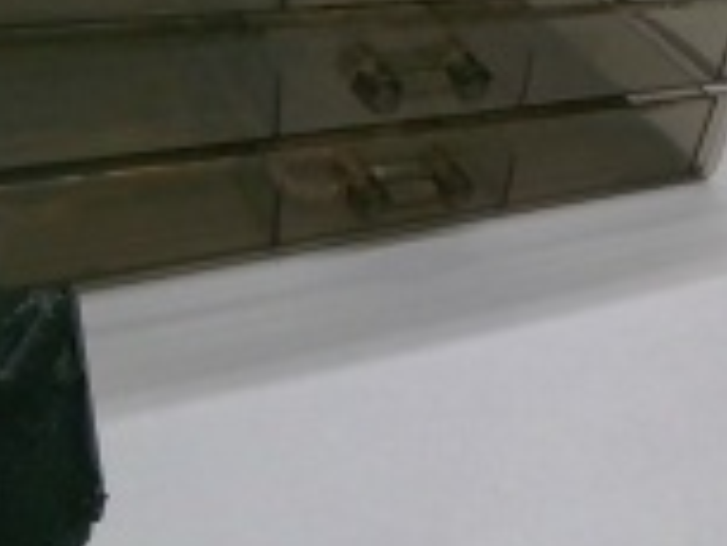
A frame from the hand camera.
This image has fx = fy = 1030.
Please determine whether the spot at pixel (197, 102) is closer to the camera than the spot at pixel (40, 401).
=> No.
I'm checking: the spot at pixel (681, 363) further than 40 cm from the camera?
=> No.
Need depth of the smoky drawer box at (311, 49) from the camera.
=> 25.2 cm.
Which object lies further away from the lens, the spot at pixel (263, 268) or the spot at pixel (330, 420)?
=> The spot at pixel (263, 268).
camera to the spot at pixel (273, 301) distance pls
=> 26.1 cm.
Report the depth value at the spot at pixel (277, 320).
=> 25.6 cm.
